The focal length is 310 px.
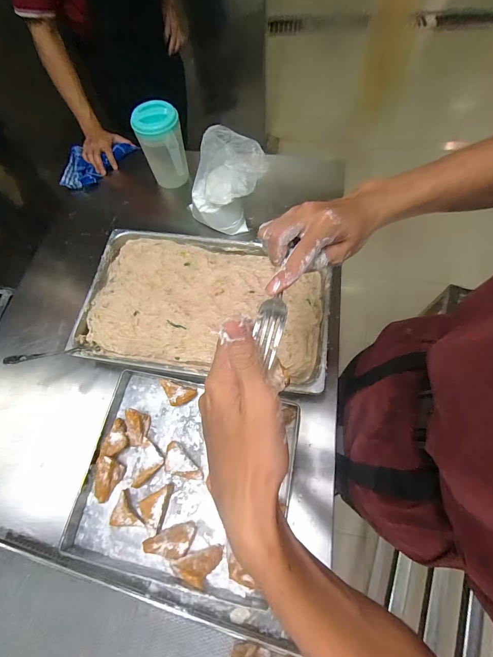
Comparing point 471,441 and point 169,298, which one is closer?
point 471,441

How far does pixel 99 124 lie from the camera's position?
1028mm

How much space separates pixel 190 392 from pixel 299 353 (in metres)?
0.23

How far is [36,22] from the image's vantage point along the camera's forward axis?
81.1 centimetres

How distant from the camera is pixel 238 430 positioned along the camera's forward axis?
0.22 metres

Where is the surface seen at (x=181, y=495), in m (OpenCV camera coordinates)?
(-0.123, 0.311, 0.591)

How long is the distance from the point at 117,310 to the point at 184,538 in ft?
1.49

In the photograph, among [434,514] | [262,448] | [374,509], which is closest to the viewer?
[262,448]

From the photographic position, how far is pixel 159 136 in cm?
79.2

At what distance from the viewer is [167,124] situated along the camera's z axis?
80.0cm

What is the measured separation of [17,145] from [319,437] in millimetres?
2179

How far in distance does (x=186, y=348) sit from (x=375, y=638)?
495mm

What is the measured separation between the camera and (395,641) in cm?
23.9

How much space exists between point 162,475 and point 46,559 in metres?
0.22

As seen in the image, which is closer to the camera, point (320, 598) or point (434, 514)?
point (320, 598)

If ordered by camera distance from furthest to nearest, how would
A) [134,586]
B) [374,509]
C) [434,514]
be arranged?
1. [134,586]
2. [374,509]
3. [434,514]

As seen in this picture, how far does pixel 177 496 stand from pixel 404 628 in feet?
1.39

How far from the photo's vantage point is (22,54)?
1.33 metres

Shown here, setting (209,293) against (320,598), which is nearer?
(320,598)

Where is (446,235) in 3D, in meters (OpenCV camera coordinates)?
(0.329, -0.154, 0.519)

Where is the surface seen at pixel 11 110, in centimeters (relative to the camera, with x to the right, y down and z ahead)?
(-120.0, -111.2, 156.1)

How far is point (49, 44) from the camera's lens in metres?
0.84

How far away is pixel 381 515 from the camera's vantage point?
17.54 inches
